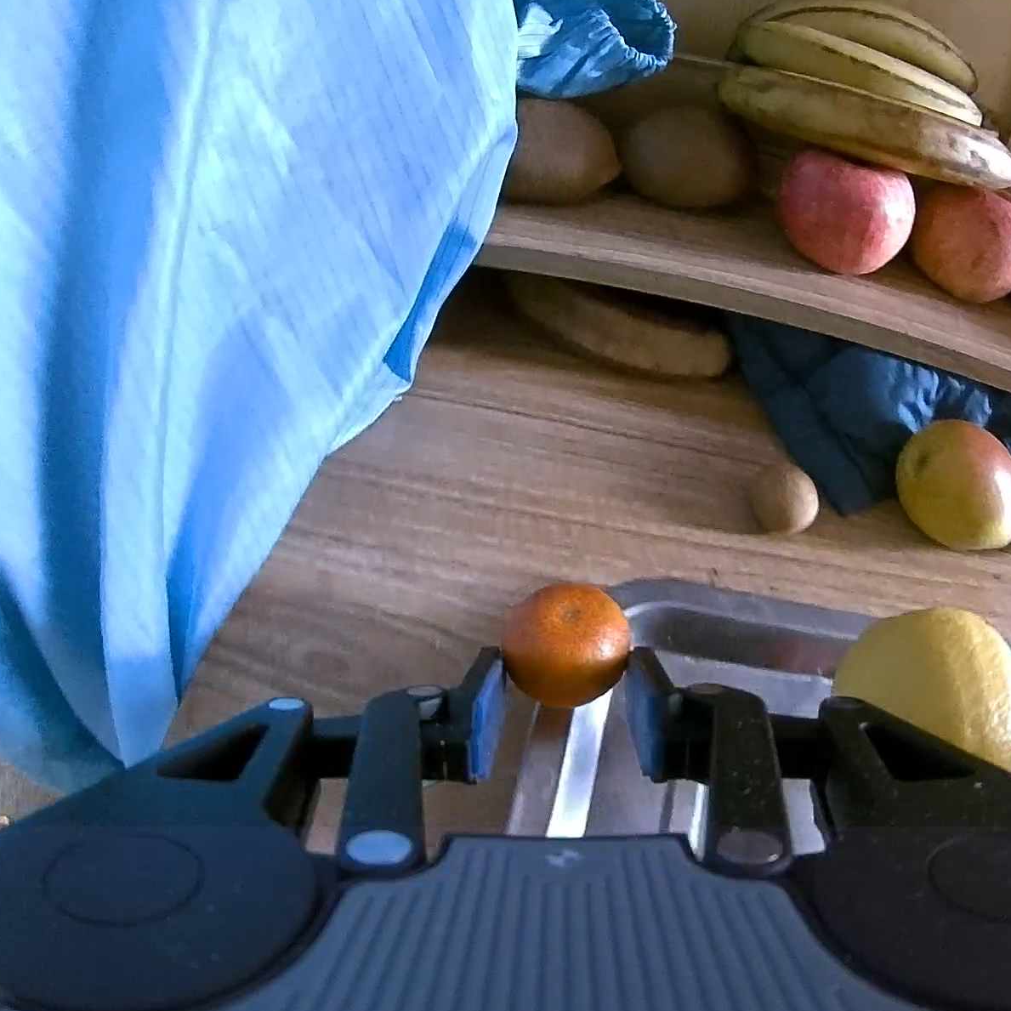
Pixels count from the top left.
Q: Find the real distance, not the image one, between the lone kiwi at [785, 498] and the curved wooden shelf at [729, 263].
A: Around 9.9 cm.
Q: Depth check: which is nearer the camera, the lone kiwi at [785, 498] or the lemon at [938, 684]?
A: The lemon.
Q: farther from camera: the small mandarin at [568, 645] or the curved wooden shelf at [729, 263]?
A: The curved wooden shelf.
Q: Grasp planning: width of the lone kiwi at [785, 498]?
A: Around 2.5 cm.
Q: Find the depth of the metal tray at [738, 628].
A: Around 19.8 cm.
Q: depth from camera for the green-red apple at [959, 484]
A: Around 21.3 cm.
